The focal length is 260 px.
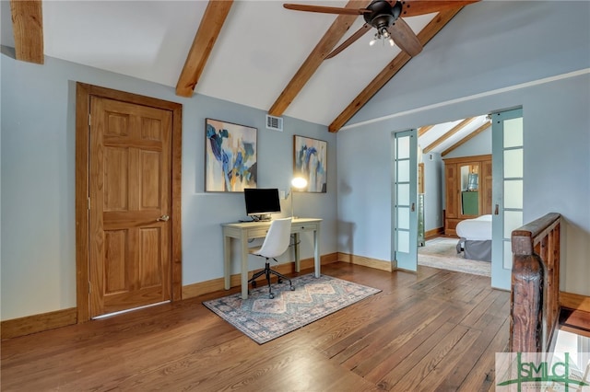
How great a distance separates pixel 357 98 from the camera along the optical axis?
4418 millimetres

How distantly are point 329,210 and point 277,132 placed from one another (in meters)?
1.72

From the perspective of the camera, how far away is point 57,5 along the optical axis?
2.11 metres

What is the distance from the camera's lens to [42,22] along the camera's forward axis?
2.15 m

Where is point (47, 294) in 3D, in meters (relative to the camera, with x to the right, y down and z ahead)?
(-2.21, 0.87, 2.35)

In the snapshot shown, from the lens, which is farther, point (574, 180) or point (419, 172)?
point (419, 172)

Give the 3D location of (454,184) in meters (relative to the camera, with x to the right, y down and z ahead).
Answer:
(4.62, -0.33, 7.64)

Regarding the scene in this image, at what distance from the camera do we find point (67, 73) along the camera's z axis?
2439mm

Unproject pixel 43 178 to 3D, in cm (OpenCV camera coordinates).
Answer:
(-223, -16, 234)

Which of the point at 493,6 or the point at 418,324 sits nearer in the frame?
the point at 418,324

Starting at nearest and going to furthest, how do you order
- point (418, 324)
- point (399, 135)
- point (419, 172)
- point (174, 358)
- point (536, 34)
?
point (174, 358) < point (418, 324) < point (536, 34) < point (399, 135) < point (419, 172)

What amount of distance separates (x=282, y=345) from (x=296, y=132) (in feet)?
10.3

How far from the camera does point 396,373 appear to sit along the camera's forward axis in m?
1.76

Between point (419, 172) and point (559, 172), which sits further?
point (419, 172)

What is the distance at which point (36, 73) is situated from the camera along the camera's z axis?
2.31m

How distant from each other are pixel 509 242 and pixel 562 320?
94 cm

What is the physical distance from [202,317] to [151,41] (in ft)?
9.06

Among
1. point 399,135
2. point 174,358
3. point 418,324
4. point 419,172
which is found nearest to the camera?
point 174,358

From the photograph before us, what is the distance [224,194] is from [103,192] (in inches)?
51.1

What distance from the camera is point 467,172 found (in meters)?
7.62

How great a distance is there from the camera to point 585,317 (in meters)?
2.52

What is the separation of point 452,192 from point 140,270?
7.93 meters

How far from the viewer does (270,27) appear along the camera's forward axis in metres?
2.84
